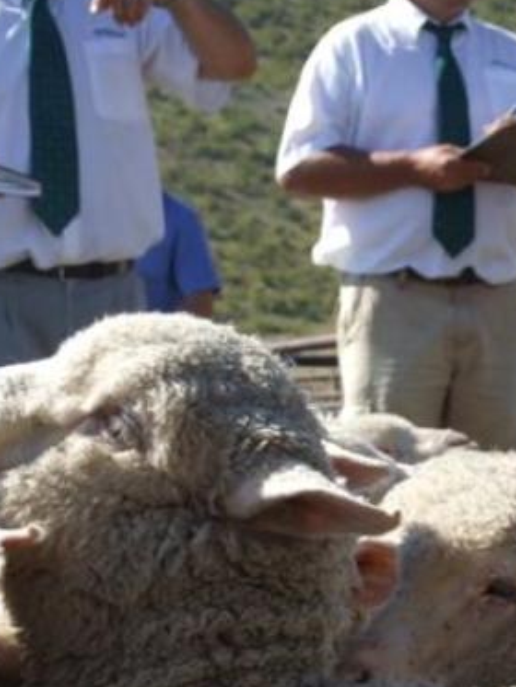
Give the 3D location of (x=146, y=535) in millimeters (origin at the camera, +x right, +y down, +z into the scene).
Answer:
(-167, 287, 3434)

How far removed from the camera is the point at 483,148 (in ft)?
20.2

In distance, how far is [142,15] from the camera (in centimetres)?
511

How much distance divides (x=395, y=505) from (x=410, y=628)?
458mm

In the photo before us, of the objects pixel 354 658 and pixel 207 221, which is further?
pixel 207 221

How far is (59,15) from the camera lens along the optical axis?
17.9 ft

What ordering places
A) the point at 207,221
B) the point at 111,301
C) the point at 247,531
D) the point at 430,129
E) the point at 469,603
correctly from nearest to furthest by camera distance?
1. the point at 247,531
2. the point at 469,603
3. the point at 111,301
4. the point at 430,129
5. the point at 207,221

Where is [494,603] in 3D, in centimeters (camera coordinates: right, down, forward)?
(46, 50, 447)

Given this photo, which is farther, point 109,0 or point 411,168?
point 411,168

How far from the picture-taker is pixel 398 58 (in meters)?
6.56

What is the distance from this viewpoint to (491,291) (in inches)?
257

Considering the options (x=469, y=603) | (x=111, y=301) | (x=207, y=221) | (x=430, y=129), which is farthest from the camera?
(x=207, y=221)

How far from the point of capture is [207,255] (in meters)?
7.27

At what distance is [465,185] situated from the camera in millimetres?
6279

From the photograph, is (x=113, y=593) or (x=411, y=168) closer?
(x=113, y=593)

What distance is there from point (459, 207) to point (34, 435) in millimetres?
3016

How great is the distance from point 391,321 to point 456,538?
2.00 meters

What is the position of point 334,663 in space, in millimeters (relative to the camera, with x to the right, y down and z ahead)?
(116, 487, 3504)

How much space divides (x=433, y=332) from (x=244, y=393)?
299 centimetres

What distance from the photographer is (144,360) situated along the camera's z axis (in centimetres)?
354

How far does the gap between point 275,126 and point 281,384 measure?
182 feet

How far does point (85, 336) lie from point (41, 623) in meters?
0.49

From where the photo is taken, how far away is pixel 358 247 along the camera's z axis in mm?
6508
